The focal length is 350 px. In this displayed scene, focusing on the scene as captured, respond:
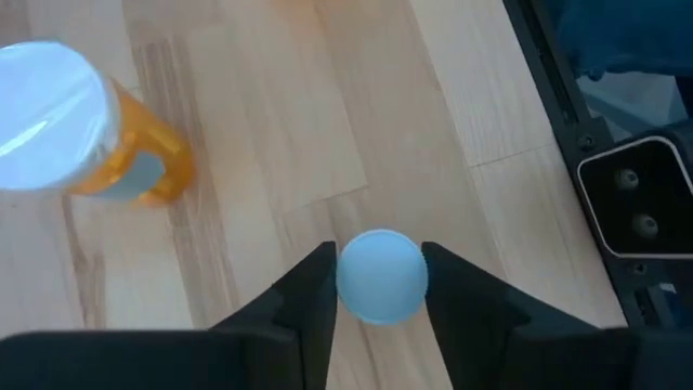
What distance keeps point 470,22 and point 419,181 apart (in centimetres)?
8.5

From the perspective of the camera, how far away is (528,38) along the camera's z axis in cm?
17.1

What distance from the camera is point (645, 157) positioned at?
120 mm

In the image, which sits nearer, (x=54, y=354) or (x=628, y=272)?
(x=54, y=354)

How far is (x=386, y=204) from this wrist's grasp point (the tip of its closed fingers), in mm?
55

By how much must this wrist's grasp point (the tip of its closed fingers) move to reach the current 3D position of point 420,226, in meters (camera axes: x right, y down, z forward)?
(0.022, -0.006, 0.051)

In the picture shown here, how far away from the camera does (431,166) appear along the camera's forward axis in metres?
0.164

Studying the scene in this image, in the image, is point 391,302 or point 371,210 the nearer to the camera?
point 391,302

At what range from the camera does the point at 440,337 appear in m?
0.091

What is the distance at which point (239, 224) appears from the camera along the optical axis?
0.531 feet

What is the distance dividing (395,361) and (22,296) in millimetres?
173

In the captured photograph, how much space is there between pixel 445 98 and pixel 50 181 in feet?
0.508

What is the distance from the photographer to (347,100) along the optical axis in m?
0.169

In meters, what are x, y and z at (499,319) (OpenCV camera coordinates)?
(0.027, 0.021, 0.062)

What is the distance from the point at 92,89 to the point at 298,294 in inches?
3.50

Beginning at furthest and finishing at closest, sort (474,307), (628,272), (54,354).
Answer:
1. (628,272)
2. (474,307)
3. (54,354)

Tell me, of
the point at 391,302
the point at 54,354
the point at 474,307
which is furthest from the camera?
the point at 391,302

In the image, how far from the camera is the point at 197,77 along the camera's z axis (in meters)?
0.172

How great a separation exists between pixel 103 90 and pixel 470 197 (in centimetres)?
14.5

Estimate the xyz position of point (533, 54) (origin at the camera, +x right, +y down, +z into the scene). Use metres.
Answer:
(0.090, -0.070, 0.170)

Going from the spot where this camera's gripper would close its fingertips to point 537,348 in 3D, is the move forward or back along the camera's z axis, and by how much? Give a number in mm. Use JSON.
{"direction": "back", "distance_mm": 59}

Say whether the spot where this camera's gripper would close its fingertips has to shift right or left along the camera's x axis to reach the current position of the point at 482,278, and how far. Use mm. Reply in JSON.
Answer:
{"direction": "right", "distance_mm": 20}

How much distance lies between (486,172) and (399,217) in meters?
0.046

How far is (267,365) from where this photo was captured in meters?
0.045

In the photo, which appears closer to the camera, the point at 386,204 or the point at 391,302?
the point at 391,302

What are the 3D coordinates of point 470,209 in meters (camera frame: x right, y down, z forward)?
(0.056, 0.005, 0.161)

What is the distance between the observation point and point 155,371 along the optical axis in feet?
0.118
